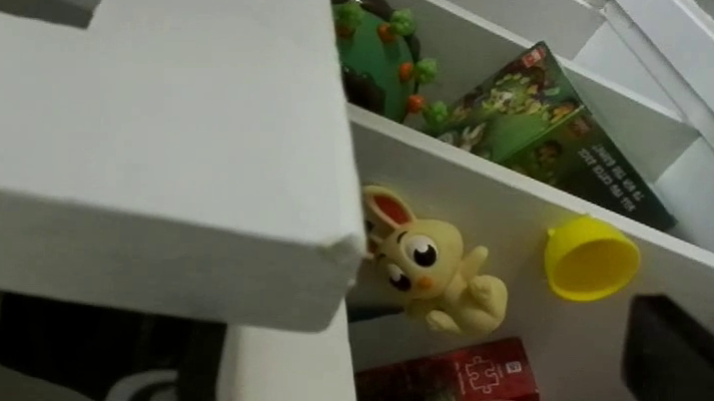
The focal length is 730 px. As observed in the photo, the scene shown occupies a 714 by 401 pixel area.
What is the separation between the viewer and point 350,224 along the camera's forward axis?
0.132m

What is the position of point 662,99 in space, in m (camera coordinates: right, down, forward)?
(0.359, -0.119, 0.903)

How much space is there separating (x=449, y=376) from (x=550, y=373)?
9.7cm

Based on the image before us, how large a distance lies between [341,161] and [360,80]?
21.33 inches

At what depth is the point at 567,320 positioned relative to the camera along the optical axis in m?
0.573

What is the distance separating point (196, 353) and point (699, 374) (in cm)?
9.1

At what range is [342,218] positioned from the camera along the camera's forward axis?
133 mm

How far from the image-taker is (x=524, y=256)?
524 millimetres

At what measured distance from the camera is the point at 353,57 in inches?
26.53

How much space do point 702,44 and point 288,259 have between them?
0.839 meters

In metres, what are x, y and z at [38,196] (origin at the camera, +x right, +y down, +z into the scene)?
(-0.052, -0.001, 0.117)

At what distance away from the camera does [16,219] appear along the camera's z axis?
11.9 centimetres

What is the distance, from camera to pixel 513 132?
0.698m

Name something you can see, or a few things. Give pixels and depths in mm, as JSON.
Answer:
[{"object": "rabbit toy", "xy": [436, 270], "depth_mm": 471}, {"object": "yellow cup", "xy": [589, 260], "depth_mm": 506}]

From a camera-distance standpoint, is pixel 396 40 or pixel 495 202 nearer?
pixel 495 202

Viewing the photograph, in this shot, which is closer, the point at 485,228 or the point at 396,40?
the point at 485,228

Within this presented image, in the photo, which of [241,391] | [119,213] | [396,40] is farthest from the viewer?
[396,40]

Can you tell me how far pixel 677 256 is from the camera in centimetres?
54.1
